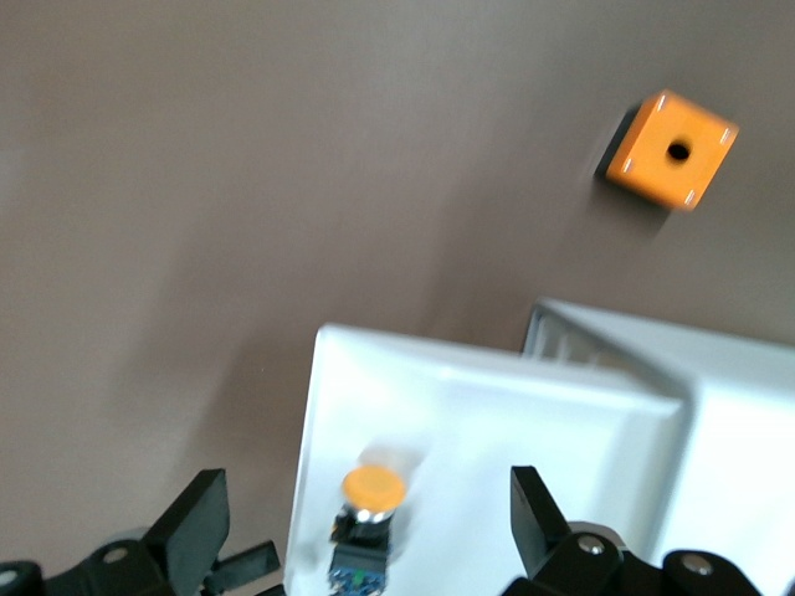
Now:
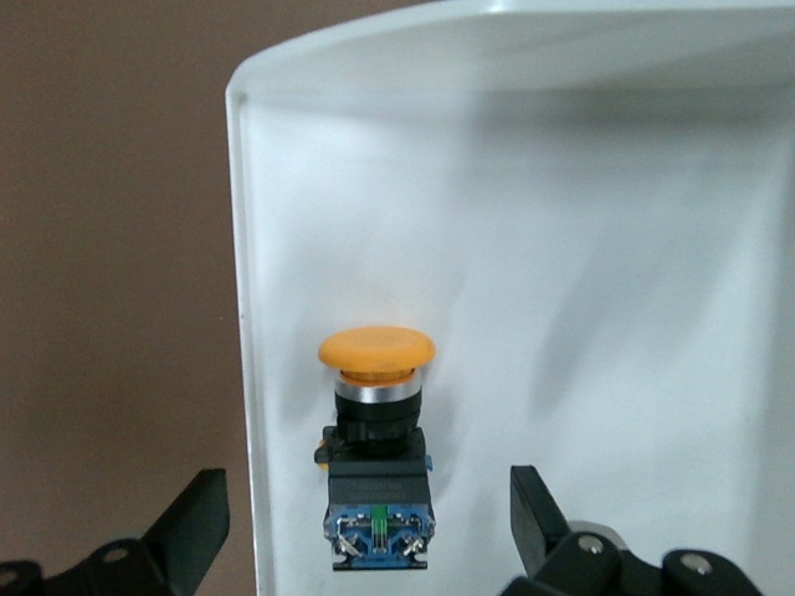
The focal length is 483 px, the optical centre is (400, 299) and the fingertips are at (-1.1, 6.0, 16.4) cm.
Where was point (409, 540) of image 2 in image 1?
[371, 590]
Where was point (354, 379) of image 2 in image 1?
[359, 505]
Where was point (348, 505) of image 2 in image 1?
[342, 567]
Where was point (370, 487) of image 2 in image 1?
[356, 560]
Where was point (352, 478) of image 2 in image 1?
[347, 554]
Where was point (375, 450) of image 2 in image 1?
[362, 542]
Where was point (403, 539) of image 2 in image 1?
[368, 589]
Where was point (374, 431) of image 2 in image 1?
[364, 533]
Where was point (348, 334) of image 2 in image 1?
[359, 476]
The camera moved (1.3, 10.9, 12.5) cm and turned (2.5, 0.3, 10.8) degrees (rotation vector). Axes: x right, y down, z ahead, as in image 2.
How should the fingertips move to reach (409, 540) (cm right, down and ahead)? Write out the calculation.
Same point in image 1: (371, 590)
Lens distortion: small
With the camera's turn undone = (371, 590) rotated by (-2.5, -0.3, -10.8) degrees = (426, 620)
Shift in y = 620 − 540 = 80 px
Pixels from centre = 620 − 299 = 321 px
Depth = (focal length × move down − pixels from centre × move ahead) / shift = (483 × 10.9 − 321 × 12.5) / 80 = (5264.7 − 4012.5) / 80 = 1252.2 / 80 = 15.7 cm
Right of the camera = (x − centre x) × depth / focal length = (409 − 400) × 15.7 / 483 = 0.3 cm
Down from the camera = (y − centre y) × depth / focal length = (540 − 299) × 15.7 / 483 = 7.8 cm
From the fingertips = (right, down, depth) − fingertips = (0.3, 7.8, 15.7) − (-1.1, 6.0, 16.4) = (1.4, 1.8, -0.7) cm
Between the fingers? no
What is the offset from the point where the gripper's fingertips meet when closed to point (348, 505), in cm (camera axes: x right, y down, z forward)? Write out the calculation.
Same point in image 1: (342, 567)
Lens distortion: small
With the camera's turn undone = (342, 567) rotated by (-2.5, -0.3, -10.8) degrees = (393, 602)
Shift in y = 602 − 505 = 97 px
Pixels from centre = 602 − 299 = 303 px
Depth = (focal length × move down − pixels from centre × move ahead) / shift = (483 × 10.9 − 303 × 12.5) / 97 = (5264.7 − 3787.5) / 97 = 1477.2 / 97 = 15.2 cm
Right of the camera = (x − centre x) × depth / focal length = (348 − 400) × 15.2 / 483 = -1.6 cm
Down from the camera = (y − centre y) × depth / focal length = (505 − 299) × 15.2 / 483 = 6.5 cm
From the fingertips = (right, down, depth) − fingertips = (-1.6, 6.5, 15.2) − (-1.1, 6.0, 16.4) = (-0.5, 0.5, -1.2) cm
Between the fingers? yes
